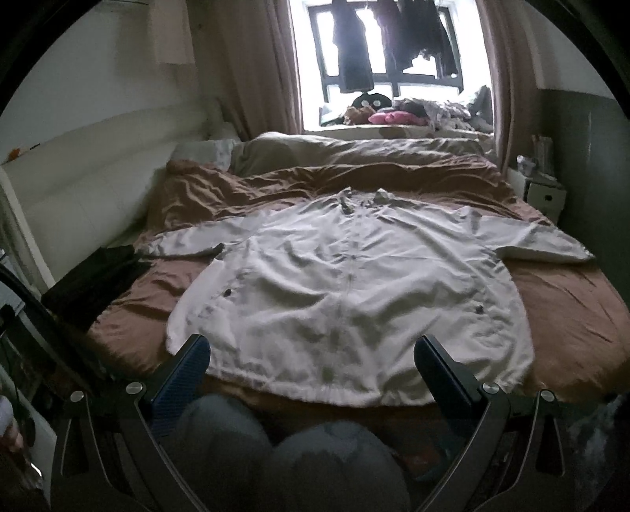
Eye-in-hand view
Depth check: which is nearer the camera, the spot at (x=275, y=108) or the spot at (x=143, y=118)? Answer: the spot at (x=143, y=118)
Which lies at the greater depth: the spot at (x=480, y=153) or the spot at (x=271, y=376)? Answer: the spot at (x=480, y=153)
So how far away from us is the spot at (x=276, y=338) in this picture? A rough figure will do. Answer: 0.33 m
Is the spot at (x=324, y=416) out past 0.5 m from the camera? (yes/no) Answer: no
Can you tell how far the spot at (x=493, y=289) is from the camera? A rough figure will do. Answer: 0.35 m
